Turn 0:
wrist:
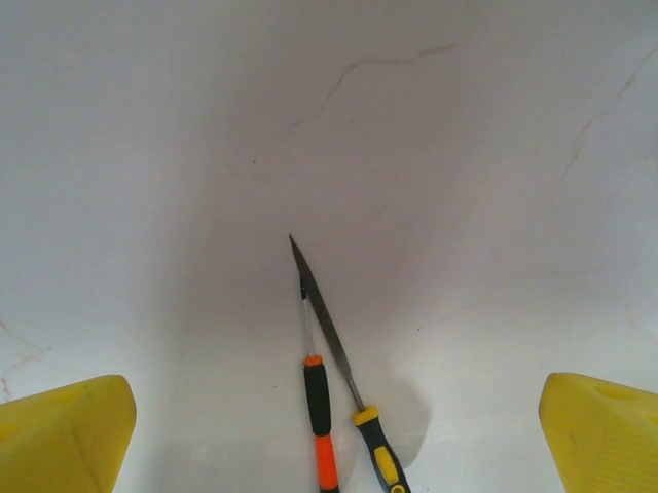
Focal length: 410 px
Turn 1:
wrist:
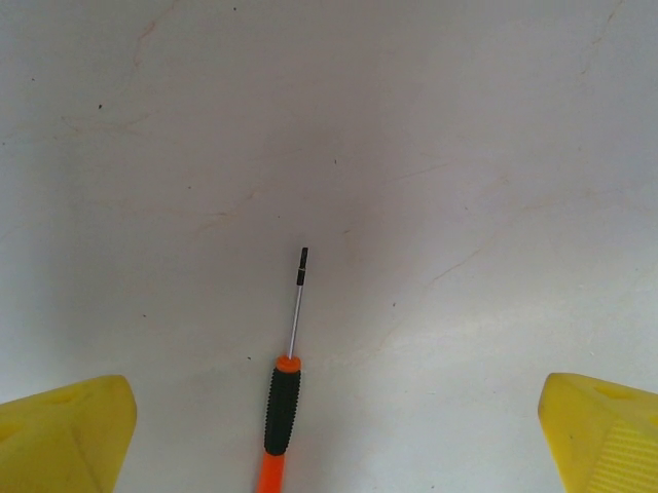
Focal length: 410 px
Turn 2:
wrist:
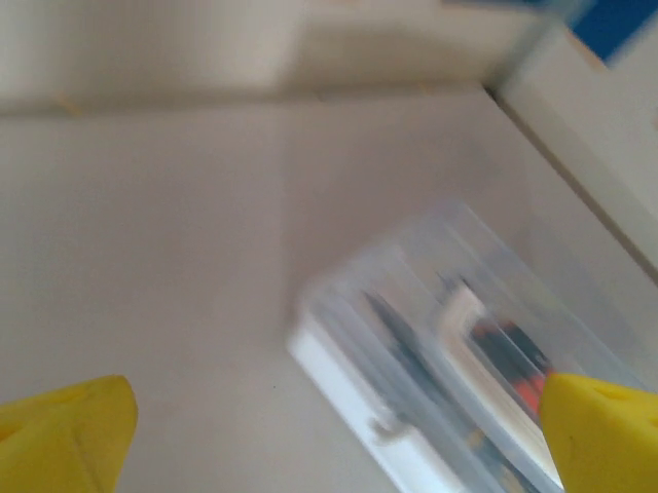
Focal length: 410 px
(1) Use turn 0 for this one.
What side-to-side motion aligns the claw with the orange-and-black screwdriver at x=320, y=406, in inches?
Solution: 0.3 in to the left
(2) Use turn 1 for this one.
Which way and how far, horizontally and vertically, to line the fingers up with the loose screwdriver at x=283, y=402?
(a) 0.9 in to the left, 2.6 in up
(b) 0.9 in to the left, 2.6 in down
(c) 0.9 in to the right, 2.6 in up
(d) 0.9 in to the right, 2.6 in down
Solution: (b)
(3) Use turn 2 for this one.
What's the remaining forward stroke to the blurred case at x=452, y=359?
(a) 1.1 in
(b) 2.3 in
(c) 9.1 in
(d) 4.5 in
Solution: (d)
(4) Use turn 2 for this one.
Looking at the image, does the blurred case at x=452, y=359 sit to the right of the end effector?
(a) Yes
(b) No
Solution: (a)
